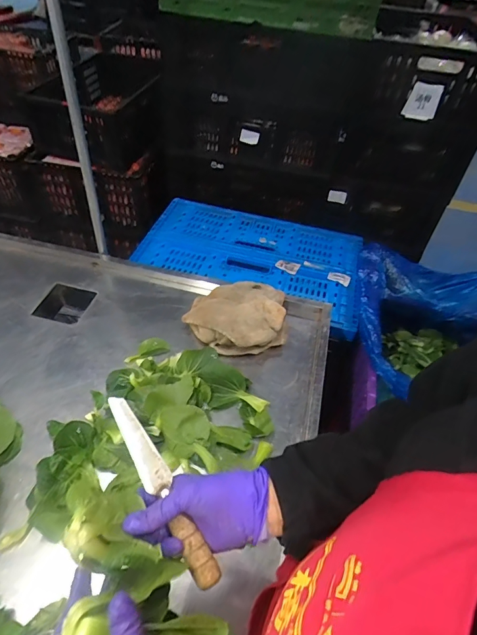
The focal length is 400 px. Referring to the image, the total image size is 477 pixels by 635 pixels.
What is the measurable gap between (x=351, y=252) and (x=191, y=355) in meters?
0.618

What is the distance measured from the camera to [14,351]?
0.742m

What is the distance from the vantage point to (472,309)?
1.010 metres

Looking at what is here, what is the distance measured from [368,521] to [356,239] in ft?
3.310

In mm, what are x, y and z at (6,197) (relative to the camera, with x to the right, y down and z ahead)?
(-952, -493, 1629)

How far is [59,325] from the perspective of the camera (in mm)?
778

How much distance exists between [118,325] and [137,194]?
0.888 meters

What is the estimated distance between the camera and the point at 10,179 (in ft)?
5.146

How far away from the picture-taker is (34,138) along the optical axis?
1.519 m

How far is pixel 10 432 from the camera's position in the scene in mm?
619

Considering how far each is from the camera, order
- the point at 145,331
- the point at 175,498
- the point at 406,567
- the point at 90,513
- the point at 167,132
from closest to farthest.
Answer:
the point at 406,567 < the point at 90,513 < the point at 175,498 < the point at 145,331 < the point at 167,132

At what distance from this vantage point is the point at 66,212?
163.7cm

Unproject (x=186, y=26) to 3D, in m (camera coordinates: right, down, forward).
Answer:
(-0.136, -0.766, 1.042)

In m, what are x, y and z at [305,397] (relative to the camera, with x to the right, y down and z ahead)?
(0.121, 0.146, 0.718)

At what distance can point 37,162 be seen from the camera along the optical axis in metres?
1.493

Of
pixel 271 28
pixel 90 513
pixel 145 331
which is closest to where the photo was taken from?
pixel 90 513

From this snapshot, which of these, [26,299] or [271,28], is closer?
[26,299]

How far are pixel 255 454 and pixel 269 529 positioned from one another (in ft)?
0.829

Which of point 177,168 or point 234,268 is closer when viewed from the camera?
point 234,268

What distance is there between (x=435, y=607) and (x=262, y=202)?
138.3cm

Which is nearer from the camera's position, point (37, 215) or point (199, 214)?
point (199, 214)

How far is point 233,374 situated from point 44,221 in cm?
138.4

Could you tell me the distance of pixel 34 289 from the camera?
0.847 meters
